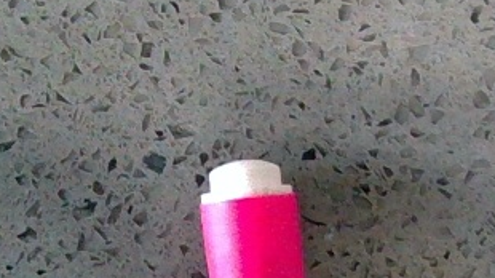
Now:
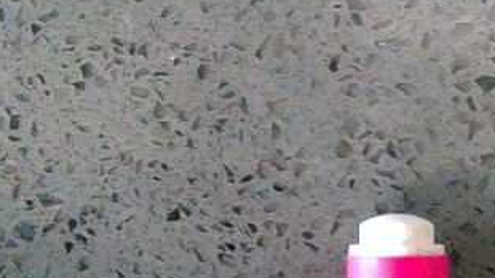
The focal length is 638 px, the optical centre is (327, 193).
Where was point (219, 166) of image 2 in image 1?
[357, 109]
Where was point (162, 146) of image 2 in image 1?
[299, 84]
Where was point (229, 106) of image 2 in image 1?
[369, 49]
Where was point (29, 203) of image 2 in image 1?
[159, 134]
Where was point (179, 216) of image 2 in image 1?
[315, 156]
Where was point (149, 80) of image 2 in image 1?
[288, 17]
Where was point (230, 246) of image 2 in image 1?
[365, 189]
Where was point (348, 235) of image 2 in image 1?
[481, 185]
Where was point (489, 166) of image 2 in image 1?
out of view
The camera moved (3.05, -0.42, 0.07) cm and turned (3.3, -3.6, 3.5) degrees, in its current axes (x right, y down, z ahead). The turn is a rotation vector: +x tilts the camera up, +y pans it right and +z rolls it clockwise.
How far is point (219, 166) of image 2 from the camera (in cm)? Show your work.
Match in image 1: (357, 109)
Lens distortion: small
Corrected for the turn = (357, 109) rotated by (-3.3, 3.6, -3.5) degrees = (393, 143)
Parallax in x = 393 - 219 = 174 px
Pixels from centre = 393 - 327 = 66 px
Depth = (focal length * move right - pixels from centre * move ahead) / parallax = (638 * 3.05 - 66 * 0.07) / 174 = (1945.9 - 4.62) / 174 = 1941.28 / 174 = 11.2 cm
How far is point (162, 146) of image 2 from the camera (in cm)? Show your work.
Match in image 1: (299, 84)
Lens distortion: small
Corrected for the turn = (299, 84) rotated by (-3.3, 3.6, -3.5) degrees = (334, 122)
Parallax in x = 334 - 162 = 172 px
Pixels from centre = 334 - 327 = 7 px
Depth = (focal length * move right - pixels from centre * move ahead) / parallax = (638 * 3.05 - 7 * 0.07) / 172 = (1945.9 - 0.49) / 172 = 1945.41 / 172 = 11.3 cm
